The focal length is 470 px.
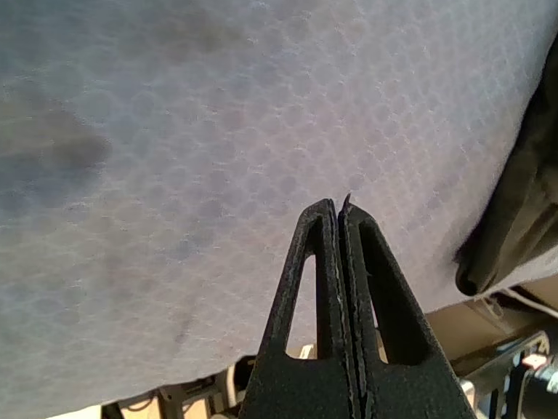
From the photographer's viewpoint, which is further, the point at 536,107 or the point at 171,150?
the point at 536,107

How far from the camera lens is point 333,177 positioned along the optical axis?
0.170m

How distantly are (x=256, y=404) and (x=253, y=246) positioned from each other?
9.4 centimetres

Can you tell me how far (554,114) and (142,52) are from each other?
0.744ft

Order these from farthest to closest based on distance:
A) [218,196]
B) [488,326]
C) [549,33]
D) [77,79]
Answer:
[488,326], [549,33], [218,196], [77,79]

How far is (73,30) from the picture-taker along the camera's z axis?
0.322 feet

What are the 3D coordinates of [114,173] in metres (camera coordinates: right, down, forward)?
(-0.040, -0.009, 0.117)

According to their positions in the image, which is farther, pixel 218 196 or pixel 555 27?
pixel 555 27

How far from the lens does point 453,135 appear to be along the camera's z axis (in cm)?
20.4

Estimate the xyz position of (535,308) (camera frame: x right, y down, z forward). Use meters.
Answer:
(0.662, 0.254, 1.179)

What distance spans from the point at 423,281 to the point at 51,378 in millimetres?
207

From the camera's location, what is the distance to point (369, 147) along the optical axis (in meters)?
0.172

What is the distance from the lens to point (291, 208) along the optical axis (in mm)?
165

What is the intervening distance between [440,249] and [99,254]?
0.197m

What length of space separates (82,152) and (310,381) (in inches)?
2.91

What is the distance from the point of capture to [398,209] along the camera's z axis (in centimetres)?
21.3

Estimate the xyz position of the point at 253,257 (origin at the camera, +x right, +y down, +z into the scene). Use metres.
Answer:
(-0.009, 0.017, 0.168)

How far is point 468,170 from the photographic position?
0.755 ft

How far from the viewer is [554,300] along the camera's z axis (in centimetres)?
112.3

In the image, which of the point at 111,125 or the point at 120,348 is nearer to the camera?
the point at 111,125

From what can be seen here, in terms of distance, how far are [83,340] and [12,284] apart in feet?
0.107

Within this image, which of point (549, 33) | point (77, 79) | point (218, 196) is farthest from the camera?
point (549, 33)

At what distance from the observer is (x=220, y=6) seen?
111mm
